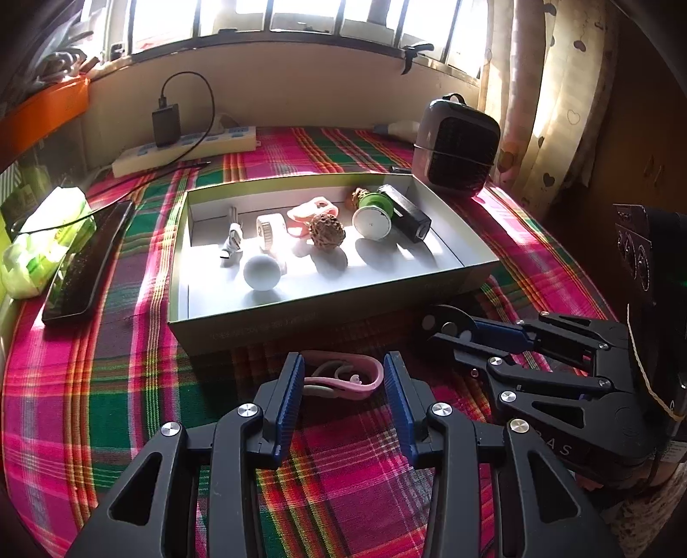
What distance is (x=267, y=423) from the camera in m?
0.07

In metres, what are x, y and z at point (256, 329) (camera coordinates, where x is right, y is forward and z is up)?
(-0.048, 0.142, -0.021)

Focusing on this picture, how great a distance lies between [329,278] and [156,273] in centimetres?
14.5

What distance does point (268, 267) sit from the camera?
0.17 m

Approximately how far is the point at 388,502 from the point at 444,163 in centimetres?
35.0

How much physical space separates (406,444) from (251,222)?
21.9 cm

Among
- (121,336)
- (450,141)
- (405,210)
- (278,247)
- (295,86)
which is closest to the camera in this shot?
(121,336)

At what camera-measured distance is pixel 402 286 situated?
0.16 m

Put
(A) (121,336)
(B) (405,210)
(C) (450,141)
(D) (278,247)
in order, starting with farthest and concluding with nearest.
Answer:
(C) (450,141), (B) (405,210), (D) (278,247), (A) (121,336)

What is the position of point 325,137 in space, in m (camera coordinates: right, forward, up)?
(-0.034, 0.443, 0.295)

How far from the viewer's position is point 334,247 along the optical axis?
0.680 feet

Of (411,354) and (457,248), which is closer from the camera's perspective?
(411,354)

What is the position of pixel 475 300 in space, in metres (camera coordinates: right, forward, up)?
(0.114, 0.209, -0.007)

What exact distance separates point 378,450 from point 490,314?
148mm

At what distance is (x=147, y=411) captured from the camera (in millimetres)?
111

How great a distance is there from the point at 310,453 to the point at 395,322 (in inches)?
4.08

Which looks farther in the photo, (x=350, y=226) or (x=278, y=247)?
(x=350, y=226)

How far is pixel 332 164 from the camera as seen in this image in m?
0.34

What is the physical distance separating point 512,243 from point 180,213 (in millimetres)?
368

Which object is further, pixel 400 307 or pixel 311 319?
pixel 400 307

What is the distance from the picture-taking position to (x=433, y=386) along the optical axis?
15.3 cm

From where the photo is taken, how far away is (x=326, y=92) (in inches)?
17.03

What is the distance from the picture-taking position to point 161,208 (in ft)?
0.76
